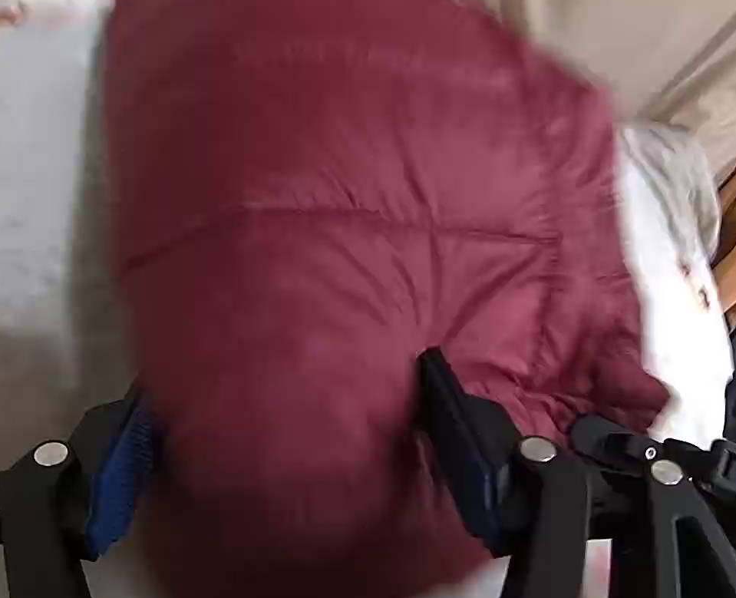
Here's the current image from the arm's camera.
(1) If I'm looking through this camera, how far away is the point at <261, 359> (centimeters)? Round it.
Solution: 10 cm
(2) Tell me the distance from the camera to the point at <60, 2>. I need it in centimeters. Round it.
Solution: 21 cm
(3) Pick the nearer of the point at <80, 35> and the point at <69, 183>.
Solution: the point at <69, 183>
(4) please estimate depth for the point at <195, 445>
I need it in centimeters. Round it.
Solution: 10 cm
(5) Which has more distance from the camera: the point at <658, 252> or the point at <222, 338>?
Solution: the point at <658, 252>
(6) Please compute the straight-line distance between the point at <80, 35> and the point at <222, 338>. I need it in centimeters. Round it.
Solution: 26 cm
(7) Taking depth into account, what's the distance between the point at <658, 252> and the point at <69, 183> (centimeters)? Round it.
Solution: 68 cm
